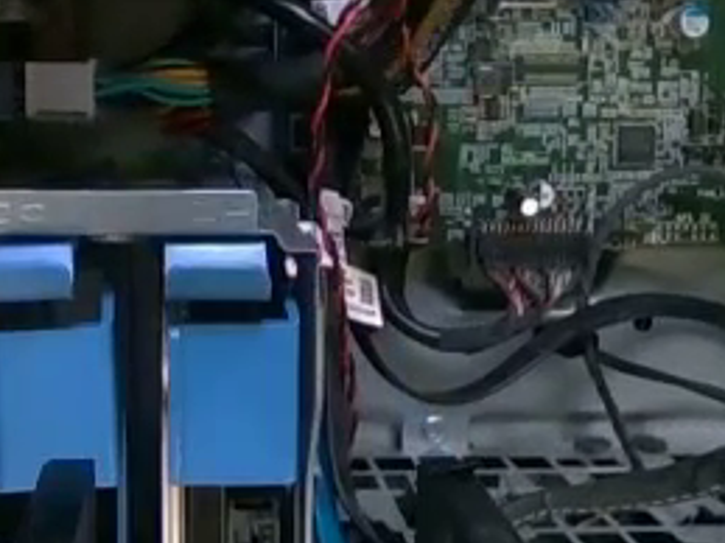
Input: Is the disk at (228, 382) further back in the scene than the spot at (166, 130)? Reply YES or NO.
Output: NO
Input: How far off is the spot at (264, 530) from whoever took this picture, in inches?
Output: Roughly 7.3 in from the viewpoint.
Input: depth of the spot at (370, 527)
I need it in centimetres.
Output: The camera is 27.9 cm from the spot at (370, 527).
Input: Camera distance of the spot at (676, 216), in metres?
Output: The spot at (676, 216) sits about 0.331 m away.
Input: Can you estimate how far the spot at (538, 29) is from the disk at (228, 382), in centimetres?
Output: ~17.5 cm
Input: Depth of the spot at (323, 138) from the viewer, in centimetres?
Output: Estimated at 26.0 cm.
